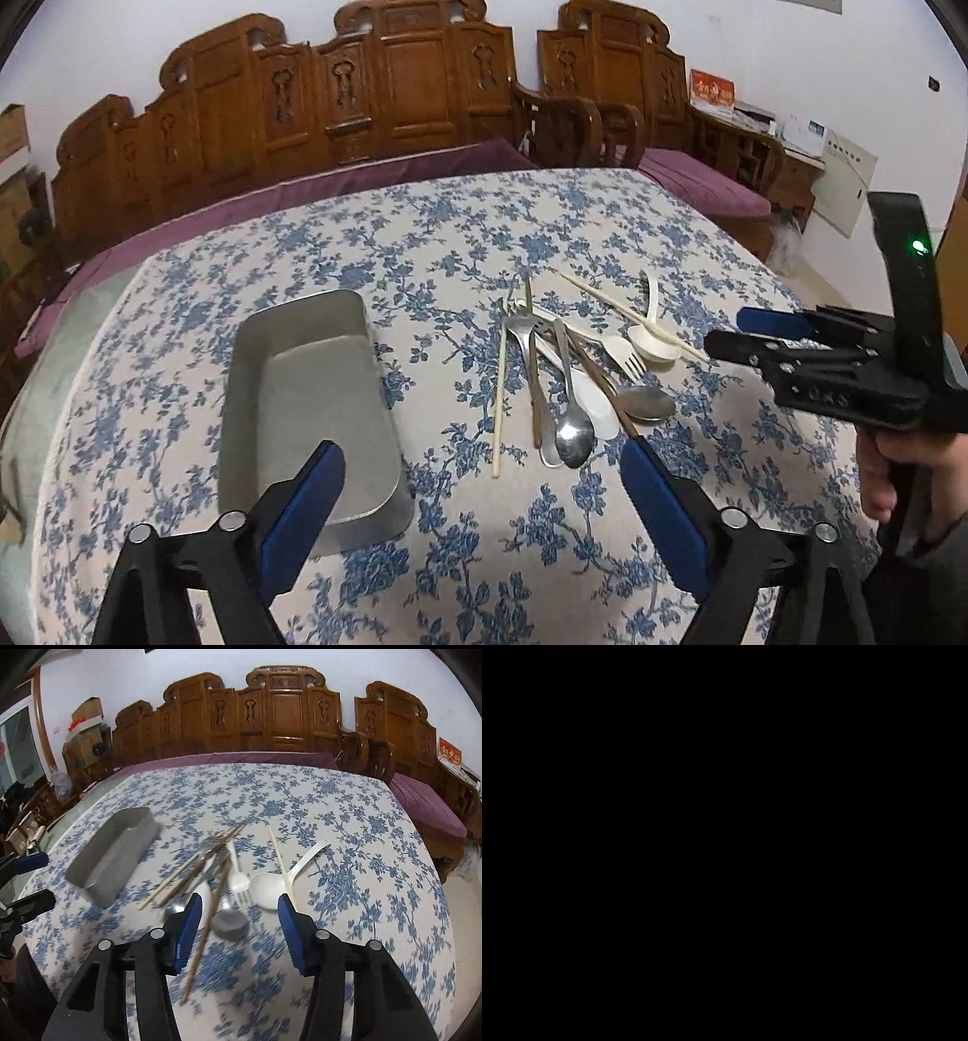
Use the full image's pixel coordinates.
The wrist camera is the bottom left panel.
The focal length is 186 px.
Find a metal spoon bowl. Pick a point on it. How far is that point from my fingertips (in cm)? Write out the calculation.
Where the fingertips would meet: pixel (241, 904), depth ≈ 12.9 cm
Metal spoon bowl: pixel (230, 925), depth ≈ 19.5 cm
Forward = object depth − fingertip depth = 19.5 − 12.9 = 6.6 cm
Right of the fingertips ≈ -1.1 cm
Down from the fingertips ≈ 4.4 cm
Distance = √(forward² + right² + down²) = √(6.6² + (-1.1)² + 4.4²) = 8.0 cm
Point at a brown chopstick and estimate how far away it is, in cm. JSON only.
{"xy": [207, 921], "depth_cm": 21.1}
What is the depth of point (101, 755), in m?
1.272
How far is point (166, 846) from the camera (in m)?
0.326
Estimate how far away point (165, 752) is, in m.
1.311
